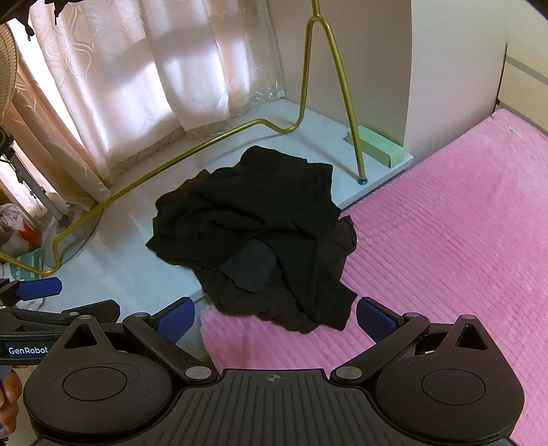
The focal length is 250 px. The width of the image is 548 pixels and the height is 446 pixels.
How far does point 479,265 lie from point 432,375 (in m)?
0.599

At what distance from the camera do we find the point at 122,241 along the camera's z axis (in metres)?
0.701

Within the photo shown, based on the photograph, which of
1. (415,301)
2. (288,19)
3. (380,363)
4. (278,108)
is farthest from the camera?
(278,108)

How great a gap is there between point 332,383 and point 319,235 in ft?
1.590

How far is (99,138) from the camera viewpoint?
0.718 meters

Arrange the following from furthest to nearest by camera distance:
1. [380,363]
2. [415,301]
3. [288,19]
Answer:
[288,19]
[415,301]
[380,363]

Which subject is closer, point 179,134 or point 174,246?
point 174,246

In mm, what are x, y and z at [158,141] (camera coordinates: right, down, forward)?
(-478, -384, 969)

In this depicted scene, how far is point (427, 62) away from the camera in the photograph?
0.493 meters

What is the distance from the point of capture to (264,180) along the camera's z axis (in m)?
0.611

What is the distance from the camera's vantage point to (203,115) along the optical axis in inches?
34.55

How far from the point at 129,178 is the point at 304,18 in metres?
0.900

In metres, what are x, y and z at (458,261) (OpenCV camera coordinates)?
(0.435, 0.069, 0.465)

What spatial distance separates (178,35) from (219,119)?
0.381m

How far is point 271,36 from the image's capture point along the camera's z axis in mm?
803

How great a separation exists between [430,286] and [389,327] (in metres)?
0.474

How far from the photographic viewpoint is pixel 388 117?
666 millimetres

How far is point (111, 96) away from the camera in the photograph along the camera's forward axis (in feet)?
2.210

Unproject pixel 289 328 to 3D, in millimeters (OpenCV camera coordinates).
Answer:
(39, 190, 473)

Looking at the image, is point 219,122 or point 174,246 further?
point 219,122

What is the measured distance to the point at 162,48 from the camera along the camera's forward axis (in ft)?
2.152

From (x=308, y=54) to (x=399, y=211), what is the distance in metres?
0.510

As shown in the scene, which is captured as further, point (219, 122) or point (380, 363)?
point (219, 122)
